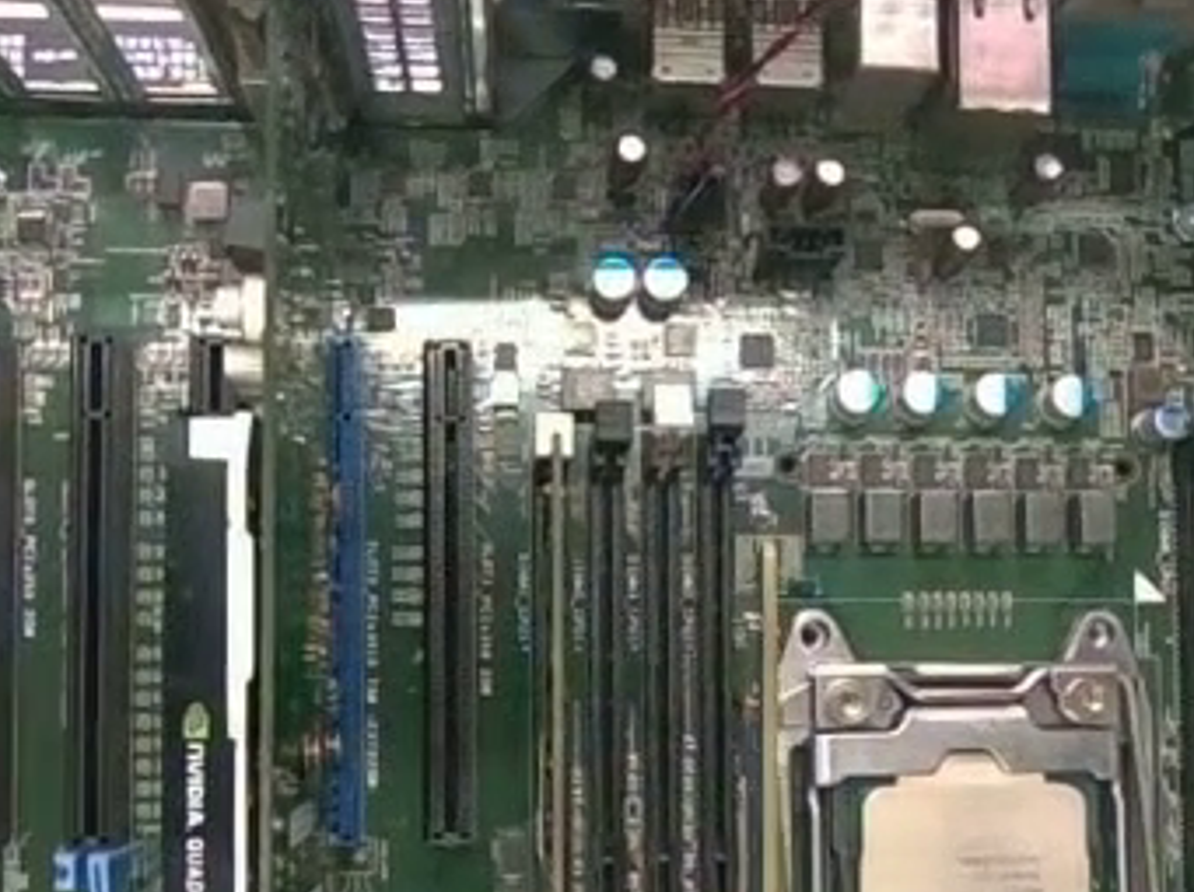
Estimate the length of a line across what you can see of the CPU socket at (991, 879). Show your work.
Actual size ≈ 7.0 cm
Edges: (797, 888), (1161, 873)
Apparent size = √((1161 - 797)² + (888 - 873)²) = 364 px
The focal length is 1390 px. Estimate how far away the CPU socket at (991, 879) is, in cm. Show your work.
Depth = focal length · actual size / apparent size = 1390 · 7.0 / 364 = 26.7 cm
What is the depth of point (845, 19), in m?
0.244
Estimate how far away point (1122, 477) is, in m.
0.270
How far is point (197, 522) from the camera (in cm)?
18.3
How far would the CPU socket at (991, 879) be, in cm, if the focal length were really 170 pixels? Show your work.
Depth = focal length · actual size / apparent size = 170 · 7.0 / 364 = 3.3 cm
